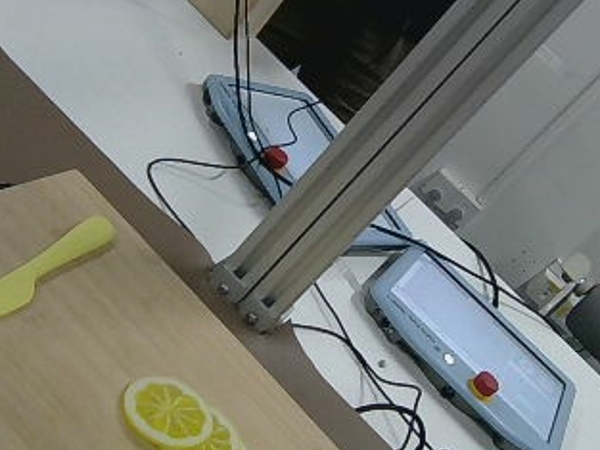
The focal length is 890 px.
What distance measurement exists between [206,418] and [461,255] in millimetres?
812

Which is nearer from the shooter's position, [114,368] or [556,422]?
[114,368]

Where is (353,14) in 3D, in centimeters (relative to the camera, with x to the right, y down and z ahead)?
(9.9, -38.8, 161.6)

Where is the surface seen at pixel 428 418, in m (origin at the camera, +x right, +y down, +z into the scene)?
(0.142, 0.214, 0.979)

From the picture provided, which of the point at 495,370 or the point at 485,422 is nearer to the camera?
the point at 485,422

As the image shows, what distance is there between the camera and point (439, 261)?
1199mm

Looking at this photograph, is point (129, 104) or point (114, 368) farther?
point (129, 104)

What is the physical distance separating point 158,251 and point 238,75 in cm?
63.3

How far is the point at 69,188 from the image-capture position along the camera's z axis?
673mm

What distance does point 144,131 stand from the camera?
102.8cm

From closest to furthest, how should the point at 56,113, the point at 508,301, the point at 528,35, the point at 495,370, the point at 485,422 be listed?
the point at 528,35 → the point at 56,113 → the point at 485,422 → the point at 495,370 → the point at 508,301

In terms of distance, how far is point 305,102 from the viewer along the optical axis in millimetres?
1297

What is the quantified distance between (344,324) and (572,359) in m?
0.496

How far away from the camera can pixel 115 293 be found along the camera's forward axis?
2.052ft

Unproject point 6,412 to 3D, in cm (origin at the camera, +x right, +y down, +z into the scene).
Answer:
(-16.1, 10.3, 50.7)

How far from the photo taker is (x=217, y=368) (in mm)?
636

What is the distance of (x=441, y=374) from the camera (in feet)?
3.323

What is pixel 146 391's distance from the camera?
0.575 m

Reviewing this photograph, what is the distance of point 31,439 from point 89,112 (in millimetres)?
546

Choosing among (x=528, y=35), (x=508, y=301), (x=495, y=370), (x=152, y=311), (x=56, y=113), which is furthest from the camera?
(x=508, y=301)

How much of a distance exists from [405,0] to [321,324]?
2.632 feet

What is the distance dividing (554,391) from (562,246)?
1.495 m

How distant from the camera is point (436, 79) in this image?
0.599 m
